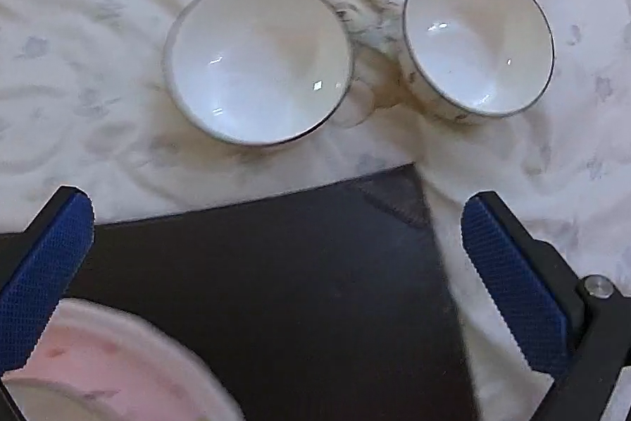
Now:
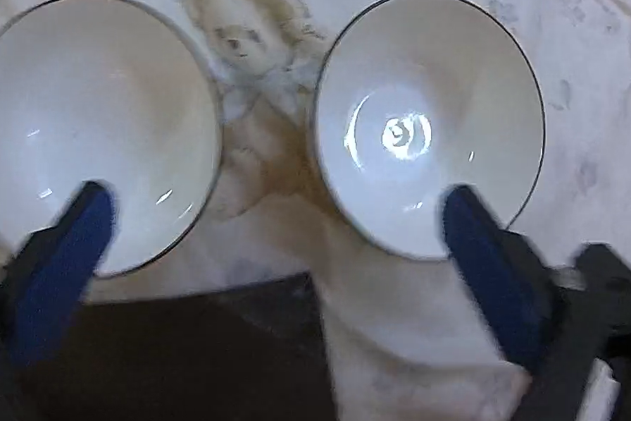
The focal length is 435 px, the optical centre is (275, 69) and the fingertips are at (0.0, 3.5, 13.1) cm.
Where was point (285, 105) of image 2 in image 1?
[382, 48]
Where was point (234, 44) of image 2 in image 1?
[341, 13]
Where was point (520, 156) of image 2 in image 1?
[538, 60]
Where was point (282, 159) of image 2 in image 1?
[384, 83]
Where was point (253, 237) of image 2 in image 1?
[370, 137]
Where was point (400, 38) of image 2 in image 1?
out of view
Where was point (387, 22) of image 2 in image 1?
out of view
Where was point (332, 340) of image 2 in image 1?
[434, 208]
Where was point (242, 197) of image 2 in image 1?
[359, 112]
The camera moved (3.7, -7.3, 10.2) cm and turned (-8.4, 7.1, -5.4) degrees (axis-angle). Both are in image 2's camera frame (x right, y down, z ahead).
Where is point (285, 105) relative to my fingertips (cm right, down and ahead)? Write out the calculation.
In image 1: (382, 48)
Lens distortion: small
With the camera's turn undone = (382, 48) rotated by (8.4, -7.1, 5.4) degrees = (332, -8)
Parallax in y = -8 - 105 = -113 px
Pixels from centre = -8 - 69 = -77 px
Depth = (focal length · move down - pixels from centre · move ahead) / parallax = (435 · (-7.3) - (-77) · 10.2) / (-113) = (-3175.5 - (-785.4)) / (-113) = -2390.1 / (-113) = 21.2 cm
Right of the camera = (x - centre x) · depth / focal length = (285 - 275) · 21.2 / 435 = 0.5 cm
Down from the camera = (y - centre y) · depth / focal length = (105 - 69) · 21.2 / 435 = 1.8 cm
From the fingertips = (right, down, depth) - fingertips = (0.5, 1.8, 21.2) - (0.0, 3.5, 13.1) = (0.5, -1.7, 8.1) cm
Between the fingers? no
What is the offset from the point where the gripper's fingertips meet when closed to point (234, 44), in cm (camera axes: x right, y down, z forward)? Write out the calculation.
In image 1: (341, 13)
Lens distortion: small
With the camera's turn undone = (341, 13) rotated by (8.4, -7.1, 5.4) degrees = (296, -48)
Parallax in y = -48 - 44 = -92 px
Pixels from centre = -48 - 69 = -117 px
Depth = (focal length · move down - pixels from centre · move ahead) / parallax = (435 · (-7.3) - (-117) · 10.2) / (-92) = (-3175.5 - (-1193.4)) / (-92) = -1982.1 / (-92) = 21.5 cm
Right of the camera = (x - centre x) · depth / focal length = (234 - 275) · 21.5 / 435 = -2.0 cm
Down from the camera = (y - centre y) · depth / focal length = (44 - 69) · 21.5 / 435 = -1.2 cm
From the fingertips = (right, down, depth) - fingertips = (-2.0, -1.2, 21.5) - (0.0, 3.5, 13.1) = (-2.0, -4.7, 8.4) cm
Between the fingers? no
